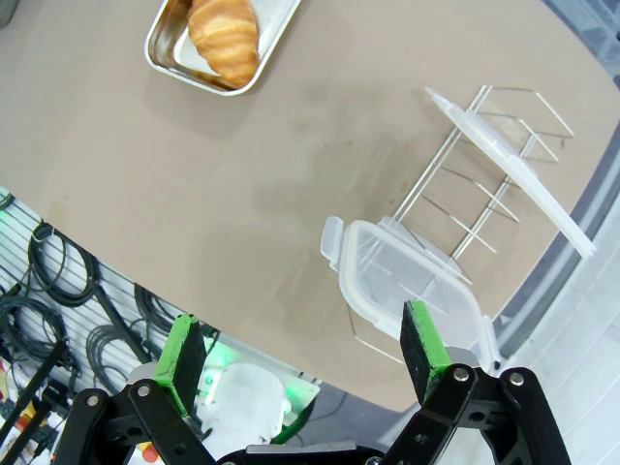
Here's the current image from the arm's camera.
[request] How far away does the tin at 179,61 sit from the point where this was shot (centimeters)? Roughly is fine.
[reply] ~34 cm.
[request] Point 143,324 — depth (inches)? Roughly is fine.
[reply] ~25 in.
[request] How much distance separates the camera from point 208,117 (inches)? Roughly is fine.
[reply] ~14 in.
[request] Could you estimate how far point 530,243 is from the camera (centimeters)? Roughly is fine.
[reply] ~40 cm.
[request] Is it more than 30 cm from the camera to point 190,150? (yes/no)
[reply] Yes.
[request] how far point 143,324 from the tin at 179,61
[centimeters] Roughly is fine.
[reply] ~50 cm.
